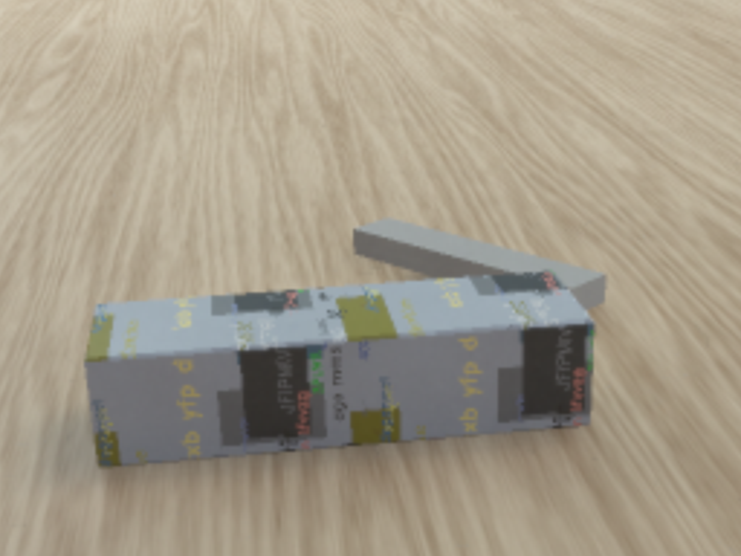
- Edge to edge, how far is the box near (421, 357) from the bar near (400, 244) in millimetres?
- Approximately 40 mm.
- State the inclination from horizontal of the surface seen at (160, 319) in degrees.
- Approximately 0 deg.
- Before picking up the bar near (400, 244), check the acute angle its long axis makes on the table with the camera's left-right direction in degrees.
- Approximately 46 deg.
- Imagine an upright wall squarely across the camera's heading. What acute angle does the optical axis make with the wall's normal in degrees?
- Approximately 19 deg.
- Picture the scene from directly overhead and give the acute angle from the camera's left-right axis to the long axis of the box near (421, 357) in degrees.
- Approximately 7 deg.
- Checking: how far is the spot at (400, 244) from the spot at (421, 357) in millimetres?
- Approximately 134 mm.
